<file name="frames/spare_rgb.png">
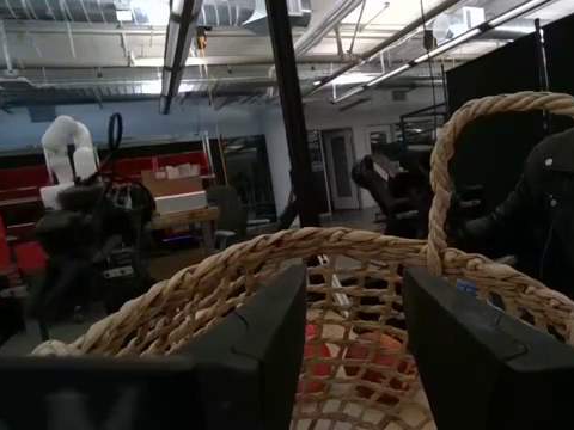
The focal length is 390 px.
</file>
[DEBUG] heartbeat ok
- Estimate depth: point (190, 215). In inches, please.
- 99.6 inches
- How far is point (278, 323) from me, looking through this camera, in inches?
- 2.7 inches
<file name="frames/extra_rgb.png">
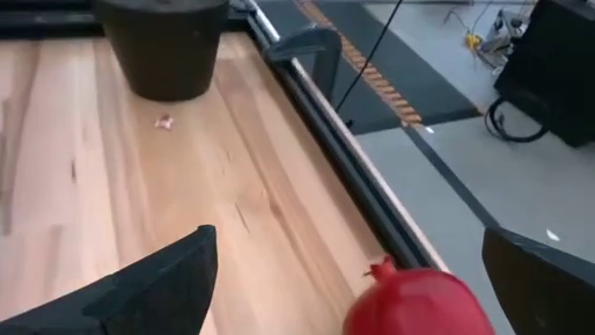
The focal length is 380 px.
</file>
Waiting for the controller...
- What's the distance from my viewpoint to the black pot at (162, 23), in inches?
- 12.0 inches
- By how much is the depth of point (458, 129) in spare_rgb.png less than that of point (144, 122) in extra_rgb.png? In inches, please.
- 4.7 inches
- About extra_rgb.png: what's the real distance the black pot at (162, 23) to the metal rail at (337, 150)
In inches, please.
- 6.9 inches
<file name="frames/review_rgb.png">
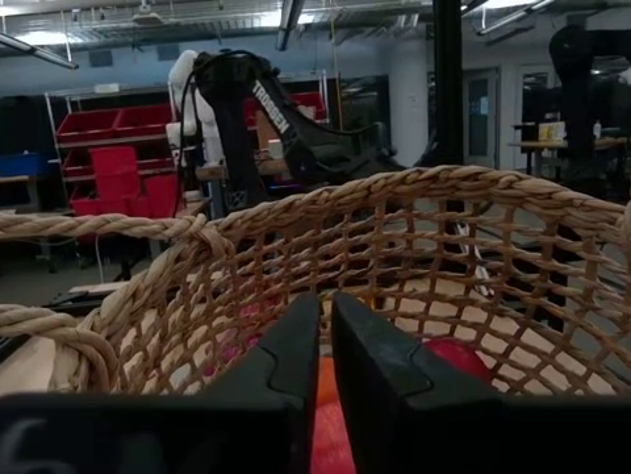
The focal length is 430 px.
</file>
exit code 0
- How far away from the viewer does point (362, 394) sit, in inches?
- 3.2 inches
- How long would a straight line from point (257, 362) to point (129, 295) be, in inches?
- 3.4 inches
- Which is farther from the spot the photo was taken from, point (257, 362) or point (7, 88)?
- point (7, 88)
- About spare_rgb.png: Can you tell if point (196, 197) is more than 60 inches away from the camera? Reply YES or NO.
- YES
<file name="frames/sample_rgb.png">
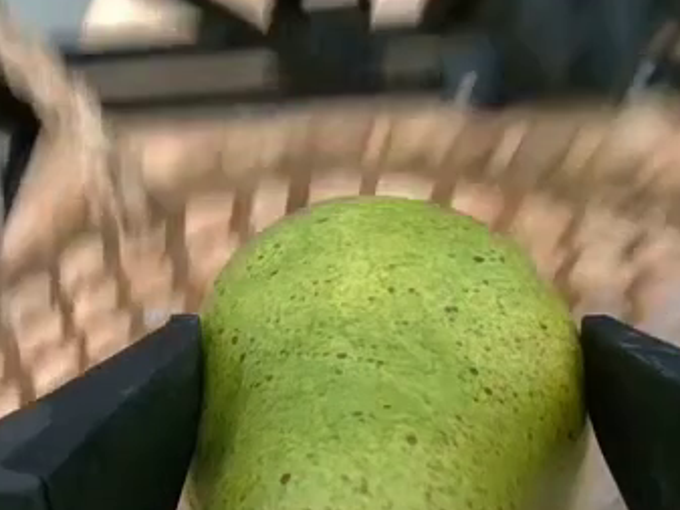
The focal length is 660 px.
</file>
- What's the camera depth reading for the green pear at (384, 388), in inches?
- 3.4 inches
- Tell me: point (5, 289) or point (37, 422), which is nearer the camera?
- point (37, 422)
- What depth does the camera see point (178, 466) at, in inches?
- 3.6 inches
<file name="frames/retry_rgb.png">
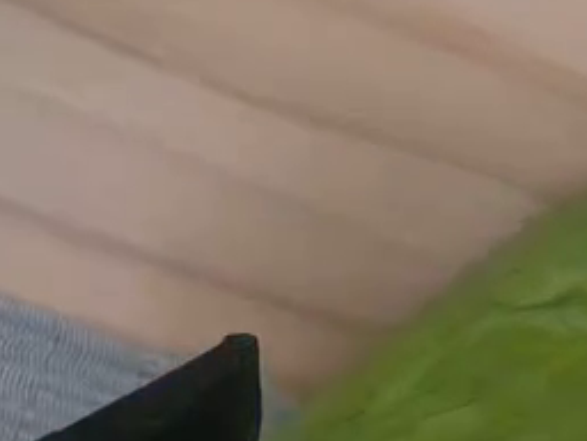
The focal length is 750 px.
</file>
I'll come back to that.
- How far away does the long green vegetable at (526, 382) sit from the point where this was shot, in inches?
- 5.4 inches
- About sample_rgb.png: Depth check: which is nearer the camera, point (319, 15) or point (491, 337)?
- point (491, 337)
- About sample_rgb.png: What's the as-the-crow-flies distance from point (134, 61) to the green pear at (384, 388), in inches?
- 17.9 inches
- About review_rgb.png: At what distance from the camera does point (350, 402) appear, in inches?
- 3.5 inches
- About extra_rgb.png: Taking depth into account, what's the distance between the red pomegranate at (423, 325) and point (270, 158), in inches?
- 8.1 inches
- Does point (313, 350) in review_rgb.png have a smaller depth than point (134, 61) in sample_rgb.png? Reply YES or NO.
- YES
